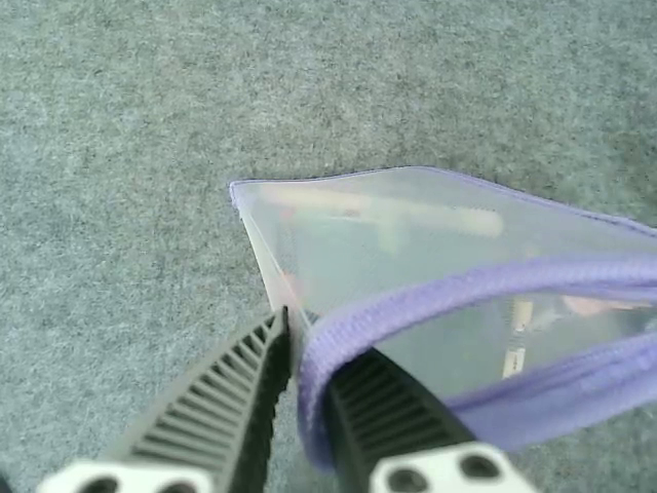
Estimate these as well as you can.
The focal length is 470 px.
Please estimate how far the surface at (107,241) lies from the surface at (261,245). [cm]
8.8 cm

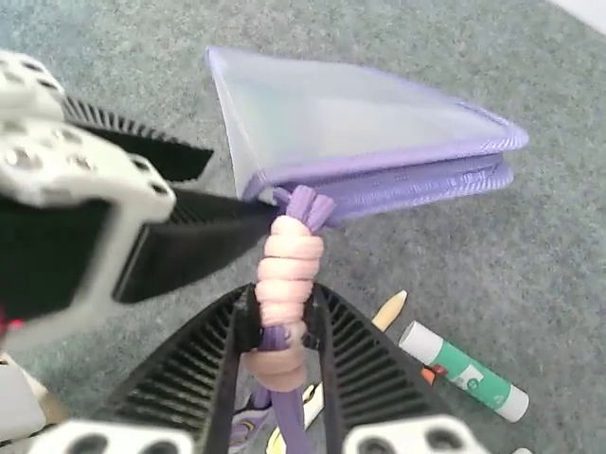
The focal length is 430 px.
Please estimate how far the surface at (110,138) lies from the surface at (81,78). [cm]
27.6 cm

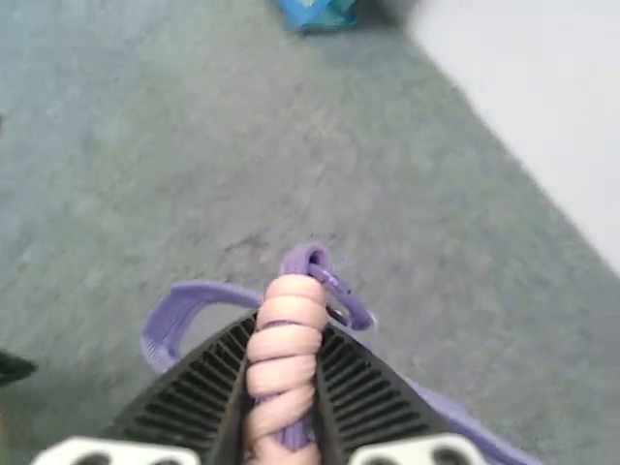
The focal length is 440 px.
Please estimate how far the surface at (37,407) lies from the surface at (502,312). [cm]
35.4 cm

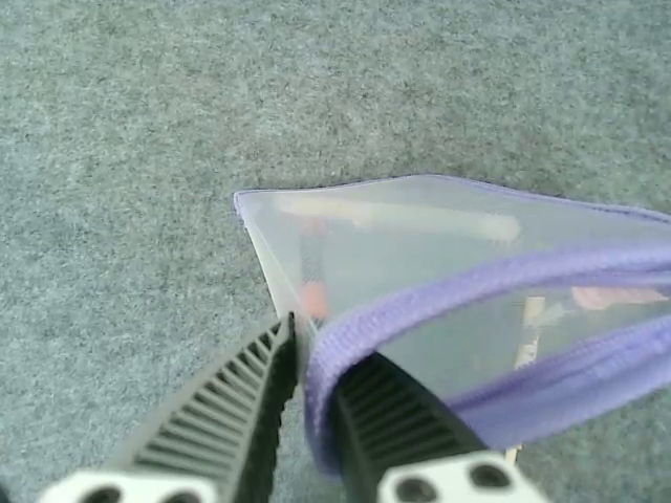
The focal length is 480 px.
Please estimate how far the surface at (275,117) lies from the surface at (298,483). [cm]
21.1 cm

